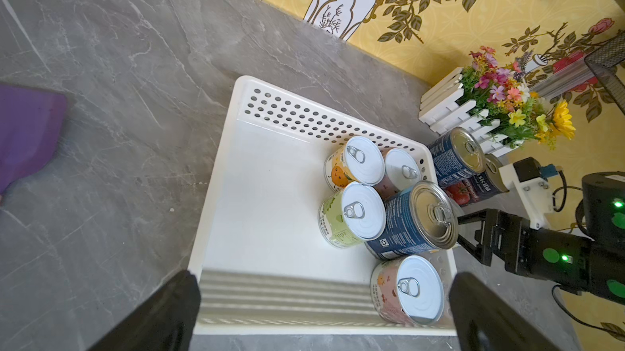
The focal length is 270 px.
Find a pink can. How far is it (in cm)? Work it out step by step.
Location: (406, 284)
Opposite edges: (372, 299), (442, 285)
Apparent size = √((442 - 372)² + (299 - 285)²) = 71 px
Actual size ≈ 9.6 cm
Distance = focal length · actual size / apparent size = 270 · 9.6 / 71 = 36.5 cm
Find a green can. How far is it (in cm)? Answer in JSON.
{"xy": [351, 215], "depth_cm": 35.1}
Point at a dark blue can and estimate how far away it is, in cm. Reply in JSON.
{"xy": [457, 152], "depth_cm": 45.8}
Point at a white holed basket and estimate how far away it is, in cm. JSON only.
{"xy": [279, 282], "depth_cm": 32.8}
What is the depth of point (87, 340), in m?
0.23
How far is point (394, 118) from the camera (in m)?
0.60
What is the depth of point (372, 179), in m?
0.40
